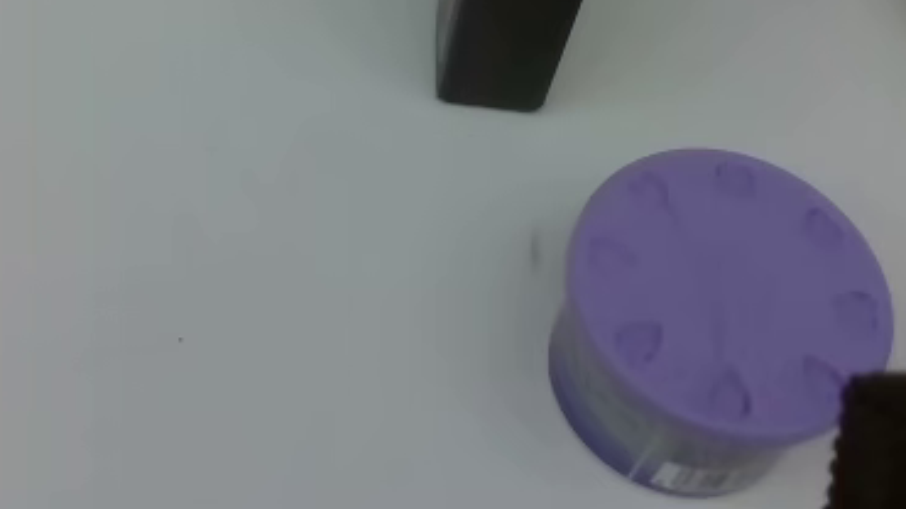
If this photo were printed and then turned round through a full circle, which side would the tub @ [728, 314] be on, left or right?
right
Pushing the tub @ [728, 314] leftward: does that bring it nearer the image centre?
yes
